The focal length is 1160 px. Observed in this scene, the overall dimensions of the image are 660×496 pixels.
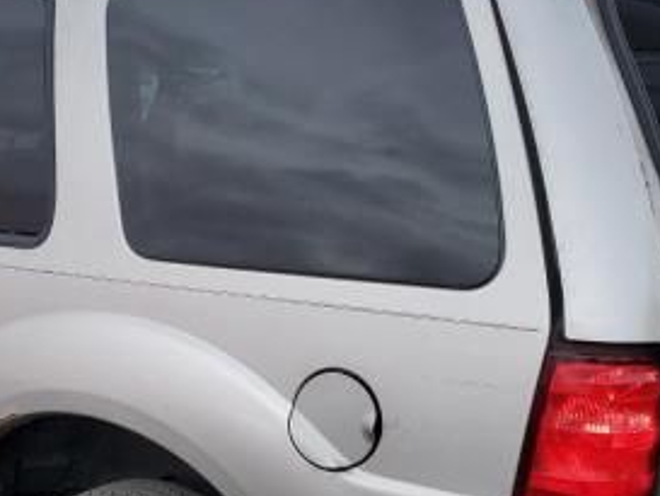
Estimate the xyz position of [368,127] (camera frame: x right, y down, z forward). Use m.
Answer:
(0.07, -0.22, 2.19)

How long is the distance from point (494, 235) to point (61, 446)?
1232 mm

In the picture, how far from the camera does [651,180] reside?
6.76 feet

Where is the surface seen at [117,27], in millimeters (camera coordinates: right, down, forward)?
(-465, -480, 2544)

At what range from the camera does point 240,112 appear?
233 cm

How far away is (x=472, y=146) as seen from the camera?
6.86 feet

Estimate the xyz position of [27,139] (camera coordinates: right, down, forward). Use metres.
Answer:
(-0.69, -0.25, 2.62)

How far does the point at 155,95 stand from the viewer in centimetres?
247

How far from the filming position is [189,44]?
244 centimetres

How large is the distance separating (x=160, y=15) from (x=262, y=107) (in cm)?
37

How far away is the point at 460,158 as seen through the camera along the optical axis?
82.6 inches

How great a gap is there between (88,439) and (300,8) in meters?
1.09

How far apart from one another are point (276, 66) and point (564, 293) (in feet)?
2.41

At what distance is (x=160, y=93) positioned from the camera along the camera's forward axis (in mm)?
2462

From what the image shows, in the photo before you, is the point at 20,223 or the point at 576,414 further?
the point at 20,223

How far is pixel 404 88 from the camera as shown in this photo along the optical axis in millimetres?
2178

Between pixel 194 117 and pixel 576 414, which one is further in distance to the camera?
pixel 194 117

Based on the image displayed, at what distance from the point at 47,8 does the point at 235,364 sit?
1.01 m

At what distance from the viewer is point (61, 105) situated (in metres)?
2.56

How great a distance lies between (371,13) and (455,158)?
13.7 inches
